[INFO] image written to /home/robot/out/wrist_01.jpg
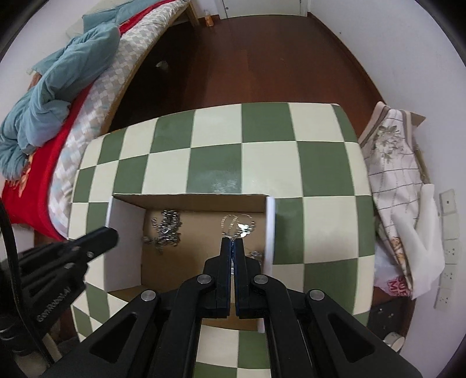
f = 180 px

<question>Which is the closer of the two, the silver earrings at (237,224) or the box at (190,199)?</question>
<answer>The box.</answer>
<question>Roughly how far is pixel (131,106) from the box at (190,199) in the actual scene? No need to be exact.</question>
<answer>Approximately 1.19 m.</answer>
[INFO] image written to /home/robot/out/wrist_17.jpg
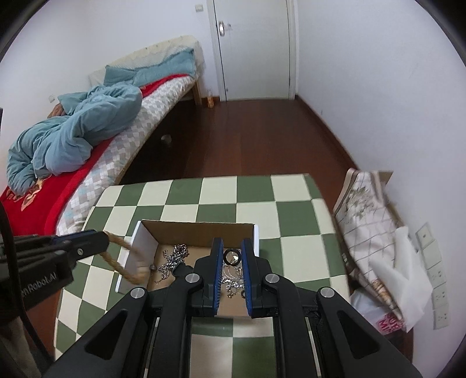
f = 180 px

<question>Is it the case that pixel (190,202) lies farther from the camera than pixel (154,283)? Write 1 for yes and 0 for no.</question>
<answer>1</answer>
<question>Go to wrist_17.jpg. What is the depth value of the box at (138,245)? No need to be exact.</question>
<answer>Approximately 0.24 m.</answer>
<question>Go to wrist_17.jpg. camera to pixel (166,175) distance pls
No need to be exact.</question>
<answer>Approximately 1.13 m.</answer>
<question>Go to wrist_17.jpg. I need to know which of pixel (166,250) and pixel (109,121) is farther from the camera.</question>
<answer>Pixel (109,121).</answer>
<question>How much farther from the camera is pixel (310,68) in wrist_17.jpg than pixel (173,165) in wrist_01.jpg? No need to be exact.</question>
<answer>1.05 m.</answer>
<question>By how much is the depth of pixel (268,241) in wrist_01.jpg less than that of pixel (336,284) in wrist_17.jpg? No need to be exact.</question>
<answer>0.09 m.</answer>
